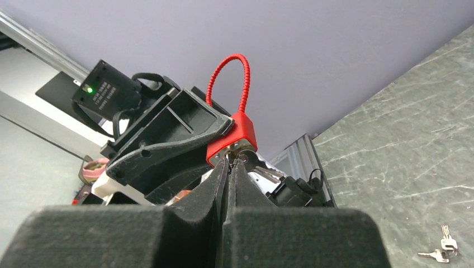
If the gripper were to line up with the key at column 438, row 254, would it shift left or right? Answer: Confirmed: right.
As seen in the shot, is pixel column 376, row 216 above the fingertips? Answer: No.
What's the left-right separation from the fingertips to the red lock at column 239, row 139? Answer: 0.005 m to the right, more or less.
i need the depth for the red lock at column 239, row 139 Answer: I'd say 0.150 m.
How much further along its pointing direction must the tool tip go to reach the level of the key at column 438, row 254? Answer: 0.017 m.
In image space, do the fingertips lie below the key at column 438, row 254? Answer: No.
